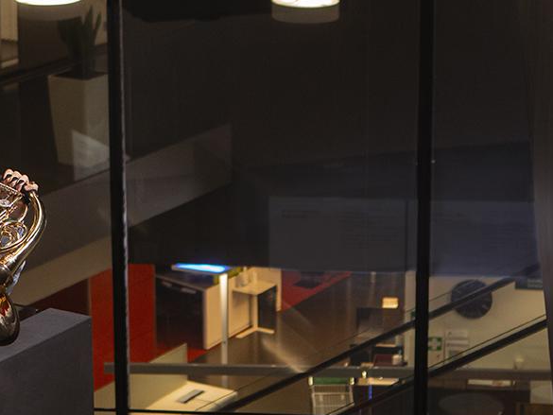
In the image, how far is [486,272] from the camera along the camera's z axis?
20.5 feet

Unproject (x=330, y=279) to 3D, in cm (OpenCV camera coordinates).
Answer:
(24, 32, 634)

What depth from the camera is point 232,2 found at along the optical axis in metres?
6.04

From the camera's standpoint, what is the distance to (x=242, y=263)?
6.34m

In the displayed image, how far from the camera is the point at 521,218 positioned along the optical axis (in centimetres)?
617

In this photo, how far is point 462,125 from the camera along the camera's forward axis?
6.08 metres

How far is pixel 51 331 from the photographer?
10.9 feet

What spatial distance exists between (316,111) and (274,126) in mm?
199

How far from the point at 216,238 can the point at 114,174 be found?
55 centimetres

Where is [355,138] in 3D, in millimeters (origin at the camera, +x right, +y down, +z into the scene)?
(345, -300, 6158)

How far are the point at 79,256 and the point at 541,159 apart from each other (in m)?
3.57

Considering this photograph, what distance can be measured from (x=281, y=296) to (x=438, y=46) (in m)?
1.32

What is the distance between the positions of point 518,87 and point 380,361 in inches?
54.9

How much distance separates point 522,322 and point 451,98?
1.06 metres

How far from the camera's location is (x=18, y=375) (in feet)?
10.5

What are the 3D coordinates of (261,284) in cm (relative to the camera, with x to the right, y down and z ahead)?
(-7, 35, 636)

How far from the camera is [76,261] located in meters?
6.36

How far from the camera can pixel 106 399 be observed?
6543 millimetres

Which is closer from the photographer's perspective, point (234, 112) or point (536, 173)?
point (536, 173)

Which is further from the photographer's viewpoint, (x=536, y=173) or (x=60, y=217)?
(x=60, y=217)
